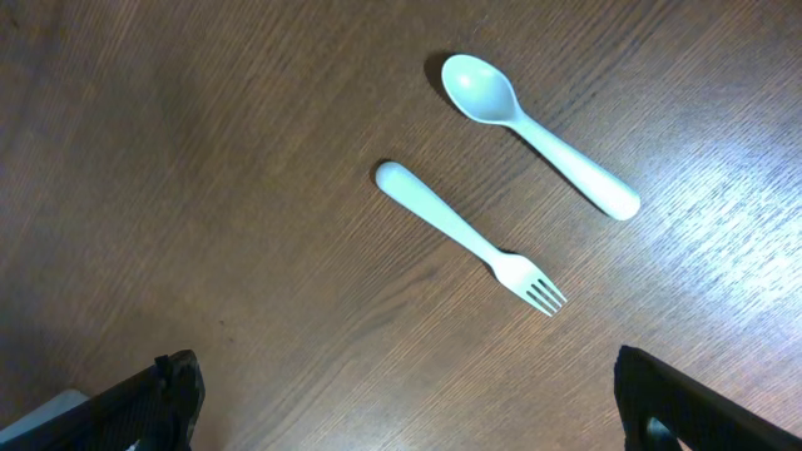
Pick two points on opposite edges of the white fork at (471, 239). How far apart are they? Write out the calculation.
Real size ≈ 16.7 cm
Edge pixels: (378, 170), (561, 305)
Size in pixels = sqrt((561 - 378)^2 + (305 - 170)^2) = 227 px
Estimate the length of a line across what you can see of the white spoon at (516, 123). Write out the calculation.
Real size ≈ 15.8 cm
Edge pixels: (446, 60), (624, 219)
Size in pixels = sqrt((624 - 446)^2 + (219 - 60)^2) = 239 px
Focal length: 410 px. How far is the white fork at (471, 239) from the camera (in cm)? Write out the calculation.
Depth = focal length * real size / size in pixels = 410 * 16.7 / 227 = 30.2 cm
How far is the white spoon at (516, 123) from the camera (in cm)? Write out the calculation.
Depth = focal length * real size / size in pixels = 410 * 15.8 / 239 = 27.1 cm
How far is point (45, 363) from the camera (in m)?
0.366
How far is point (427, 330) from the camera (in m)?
0.317
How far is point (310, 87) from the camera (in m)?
0.276
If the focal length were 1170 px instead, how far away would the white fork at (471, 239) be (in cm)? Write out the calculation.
Depth = focal length * real size / size in pixels = 1170 * 16.7 / 227 = 86.1 cm
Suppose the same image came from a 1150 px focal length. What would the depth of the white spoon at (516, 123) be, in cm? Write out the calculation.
Depth = focal length * real size / size in pixels = 1150 * 15.8 / 239 = 76.0 cm
